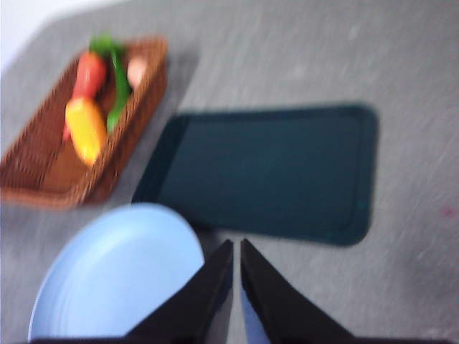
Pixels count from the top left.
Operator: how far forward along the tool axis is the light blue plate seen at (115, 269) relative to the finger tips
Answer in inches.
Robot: roughly 7.5 in
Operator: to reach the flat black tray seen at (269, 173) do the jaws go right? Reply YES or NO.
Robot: YES
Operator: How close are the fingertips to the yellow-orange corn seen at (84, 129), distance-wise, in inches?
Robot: roughly 15.1 in
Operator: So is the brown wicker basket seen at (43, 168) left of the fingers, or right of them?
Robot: left
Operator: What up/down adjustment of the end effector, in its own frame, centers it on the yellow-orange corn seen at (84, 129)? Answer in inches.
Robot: 1.3 in down
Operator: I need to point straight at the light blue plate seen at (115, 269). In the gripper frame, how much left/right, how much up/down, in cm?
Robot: 13.2 cm left and 15.8 cm down
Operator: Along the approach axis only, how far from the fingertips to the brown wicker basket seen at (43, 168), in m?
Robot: roughly 0.331 m
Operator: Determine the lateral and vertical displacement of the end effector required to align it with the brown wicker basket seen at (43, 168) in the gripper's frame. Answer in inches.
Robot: 10.8 in left and 3.7 in down
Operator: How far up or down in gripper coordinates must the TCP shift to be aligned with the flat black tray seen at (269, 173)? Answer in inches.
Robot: 2.1 in down
